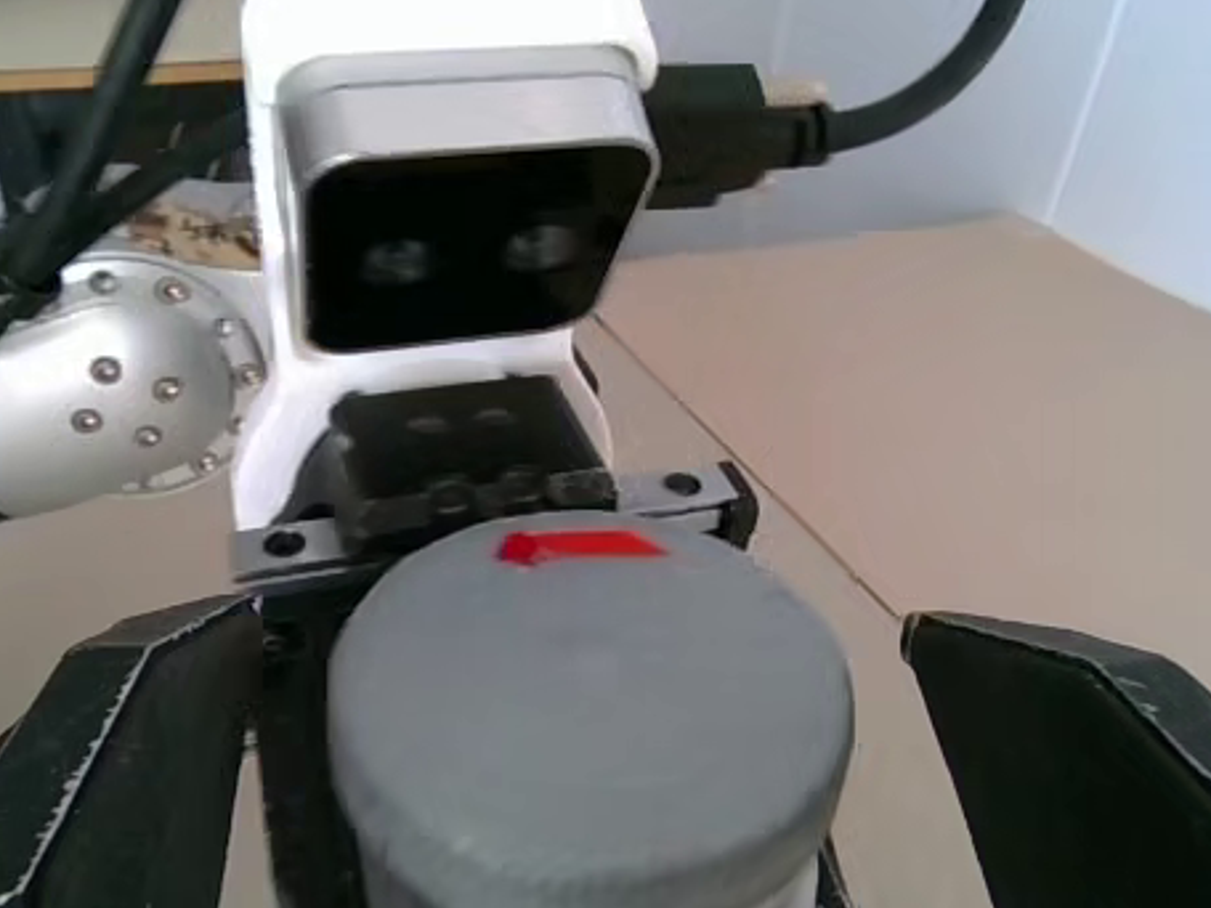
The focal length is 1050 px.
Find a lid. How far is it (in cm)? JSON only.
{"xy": [588, 691], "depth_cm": 8.7}
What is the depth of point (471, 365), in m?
0.156
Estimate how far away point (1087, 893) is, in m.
0.075
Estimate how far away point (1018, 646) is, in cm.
8.4
